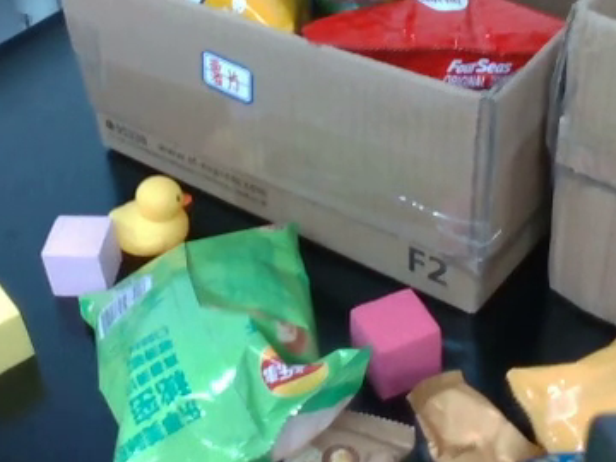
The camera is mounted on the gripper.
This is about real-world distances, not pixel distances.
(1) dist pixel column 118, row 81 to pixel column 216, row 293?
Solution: 21cm.
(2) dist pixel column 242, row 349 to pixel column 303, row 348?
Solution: 5cm.
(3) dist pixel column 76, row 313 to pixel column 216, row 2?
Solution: 20cm.
